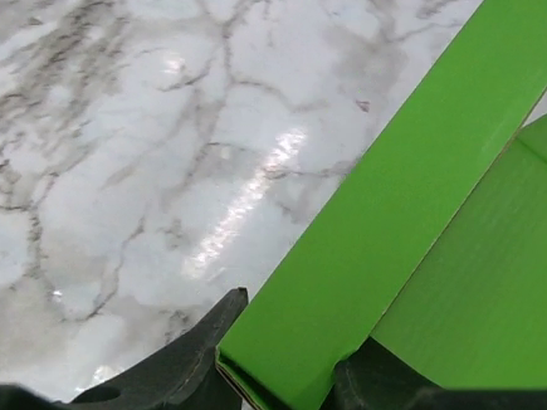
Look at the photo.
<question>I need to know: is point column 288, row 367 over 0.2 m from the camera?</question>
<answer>no</answer>
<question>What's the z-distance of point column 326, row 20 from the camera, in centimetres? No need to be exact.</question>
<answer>30</answer>
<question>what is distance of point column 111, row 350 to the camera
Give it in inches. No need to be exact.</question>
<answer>9</answer>
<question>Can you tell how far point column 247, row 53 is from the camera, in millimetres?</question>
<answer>288</answer>
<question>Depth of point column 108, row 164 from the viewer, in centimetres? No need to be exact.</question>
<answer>25</answer>
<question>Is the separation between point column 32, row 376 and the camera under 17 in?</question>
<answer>yes</answer>
